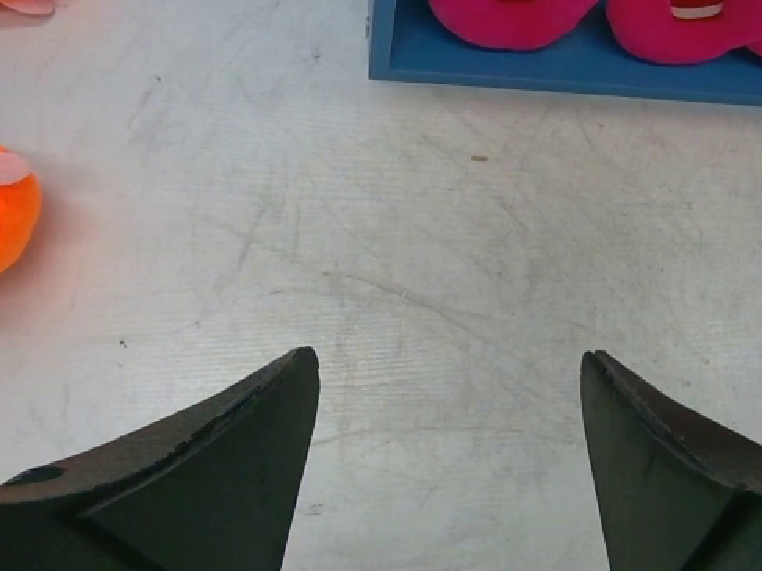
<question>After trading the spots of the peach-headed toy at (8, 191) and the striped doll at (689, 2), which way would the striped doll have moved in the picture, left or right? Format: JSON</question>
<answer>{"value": "left"}</answer>
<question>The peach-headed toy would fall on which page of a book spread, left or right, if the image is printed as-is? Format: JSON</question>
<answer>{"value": "left"}</answer>
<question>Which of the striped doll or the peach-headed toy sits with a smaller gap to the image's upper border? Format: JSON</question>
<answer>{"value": "the striped doll"}</answer>
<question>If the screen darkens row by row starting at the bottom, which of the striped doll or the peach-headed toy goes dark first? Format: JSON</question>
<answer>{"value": "the peach-headed toy"}</answer>
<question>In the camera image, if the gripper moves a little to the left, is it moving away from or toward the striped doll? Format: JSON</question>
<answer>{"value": "away from"}</answer>
